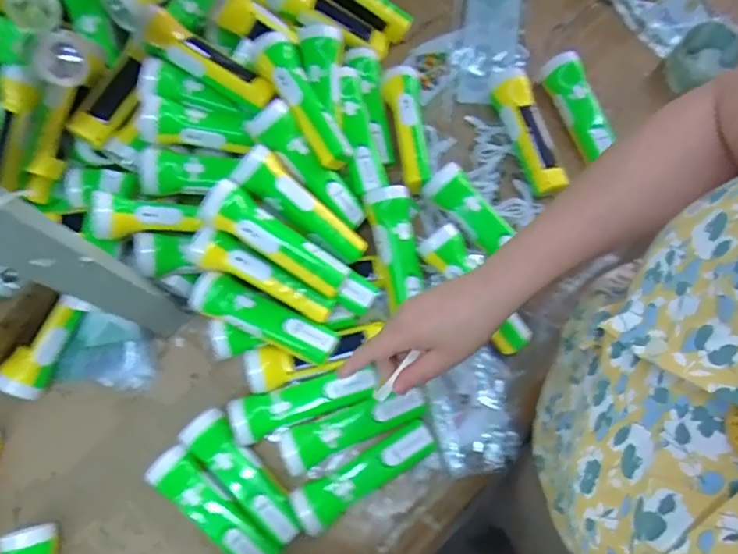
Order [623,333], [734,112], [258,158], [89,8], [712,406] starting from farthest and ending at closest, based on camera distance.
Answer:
[89,8] → [258,158] → [734,112] → [623,333] → [712,406]

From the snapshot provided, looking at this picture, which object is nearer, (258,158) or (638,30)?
(258,158)

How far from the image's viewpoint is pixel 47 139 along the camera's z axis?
2.093 feet

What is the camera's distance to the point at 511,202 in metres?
0.711

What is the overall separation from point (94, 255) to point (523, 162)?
1.810 feet

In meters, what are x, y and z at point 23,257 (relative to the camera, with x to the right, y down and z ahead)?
(-0.258, -0.014, 0.404)

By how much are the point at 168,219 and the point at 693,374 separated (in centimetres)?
55.1

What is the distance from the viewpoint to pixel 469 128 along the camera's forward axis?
2.590ft

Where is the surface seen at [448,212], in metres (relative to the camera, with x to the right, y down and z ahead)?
(0.103, -0.083, 0.699)

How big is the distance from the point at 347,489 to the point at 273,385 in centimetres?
14.8

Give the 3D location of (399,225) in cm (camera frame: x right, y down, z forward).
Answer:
(3.7, -6.3, 65.9)

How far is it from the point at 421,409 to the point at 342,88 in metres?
0.419

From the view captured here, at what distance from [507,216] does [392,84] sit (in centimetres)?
25.1

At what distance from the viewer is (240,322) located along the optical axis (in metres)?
0.626

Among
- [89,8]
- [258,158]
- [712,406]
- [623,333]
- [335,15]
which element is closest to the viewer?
[712,406]

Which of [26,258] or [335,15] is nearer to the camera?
[26,258]

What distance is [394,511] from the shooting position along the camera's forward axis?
63.3cm

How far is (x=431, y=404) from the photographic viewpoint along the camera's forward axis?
25.59 inches

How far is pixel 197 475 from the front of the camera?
0.627 m

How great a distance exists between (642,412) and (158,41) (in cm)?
63.3

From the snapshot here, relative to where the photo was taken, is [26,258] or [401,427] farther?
[401,427]

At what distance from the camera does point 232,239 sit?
1.997 ft

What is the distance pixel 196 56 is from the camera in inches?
25.22
